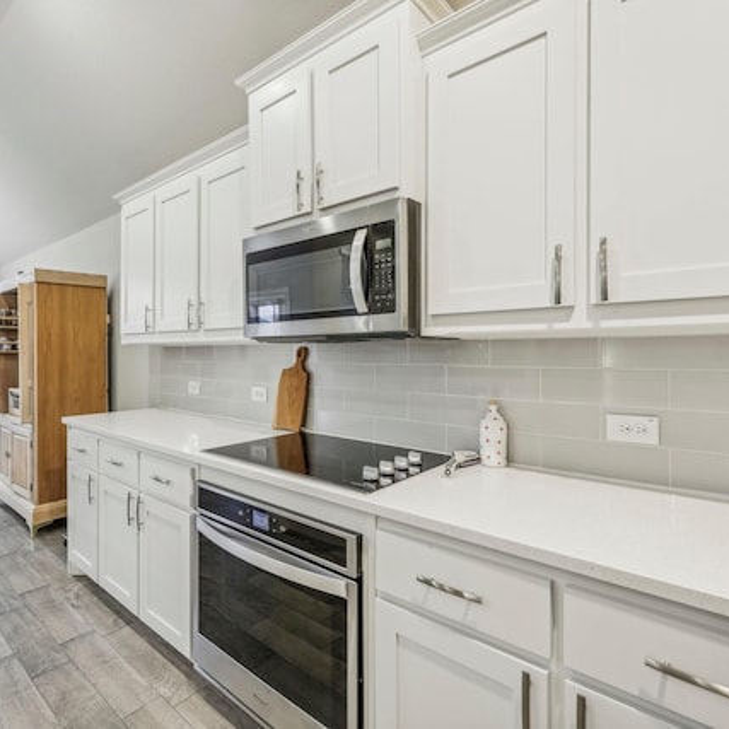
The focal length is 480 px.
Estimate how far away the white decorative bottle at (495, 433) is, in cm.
165.7
